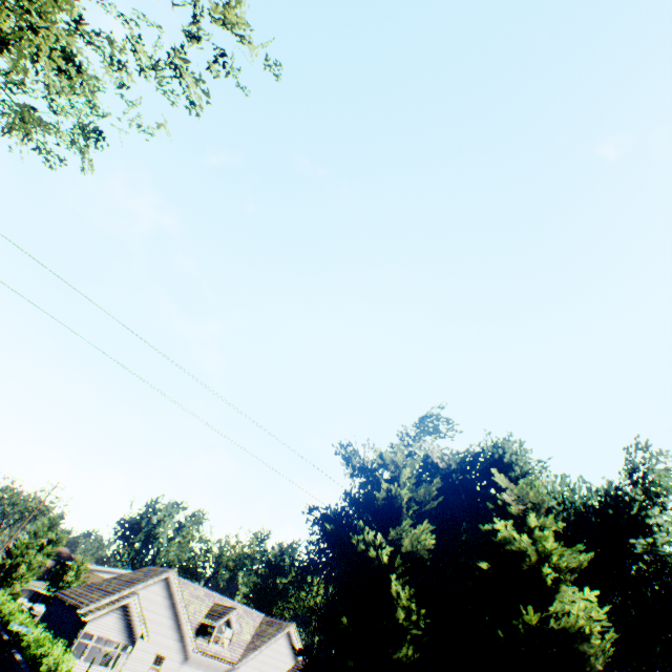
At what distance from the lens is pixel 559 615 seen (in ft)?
22.0

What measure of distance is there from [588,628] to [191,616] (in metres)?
37.9

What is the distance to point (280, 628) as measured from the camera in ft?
115

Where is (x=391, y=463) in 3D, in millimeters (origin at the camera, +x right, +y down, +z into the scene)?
(1901, 4399, 11586)

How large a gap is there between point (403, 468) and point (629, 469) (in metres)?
7.24

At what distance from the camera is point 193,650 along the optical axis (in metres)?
29.0

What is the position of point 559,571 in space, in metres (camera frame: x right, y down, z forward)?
(4.63, 4.89, 6.97)

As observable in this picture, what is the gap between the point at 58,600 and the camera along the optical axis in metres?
29.0

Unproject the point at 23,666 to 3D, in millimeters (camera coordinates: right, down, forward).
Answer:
(-17010, 17982, 18297)

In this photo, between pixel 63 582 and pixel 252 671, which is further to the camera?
pixel 63 582

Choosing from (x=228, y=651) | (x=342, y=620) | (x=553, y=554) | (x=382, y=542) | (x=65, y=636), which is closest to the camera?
(x=553, y=554)

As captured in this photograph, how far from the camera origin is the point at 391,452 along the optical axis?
16.0 meters

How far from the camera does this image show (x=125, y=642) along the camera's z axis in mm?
25531

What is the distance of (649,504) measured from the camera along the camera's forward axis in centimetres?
1053

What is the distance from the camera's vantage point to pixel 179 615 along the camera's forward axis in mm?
29359

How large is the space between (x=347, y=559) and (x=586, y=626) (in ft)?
18.2

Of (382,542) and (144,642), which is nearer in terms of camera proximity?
(382,542)

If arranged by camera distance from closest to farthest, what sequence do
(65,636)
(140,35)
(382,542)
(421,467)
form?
1. (382,542)
2. (140,35)
3. (421,467)
4. (65,636)

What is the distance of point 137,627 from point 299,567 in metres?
58.4

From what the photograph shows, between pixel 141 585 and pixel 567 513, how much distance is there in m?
32.9

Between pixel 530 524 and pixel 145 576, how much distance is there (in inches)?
1366

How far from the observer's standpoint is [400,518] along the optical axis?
10.3m

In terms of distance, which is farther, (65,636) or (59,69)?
(65,636)
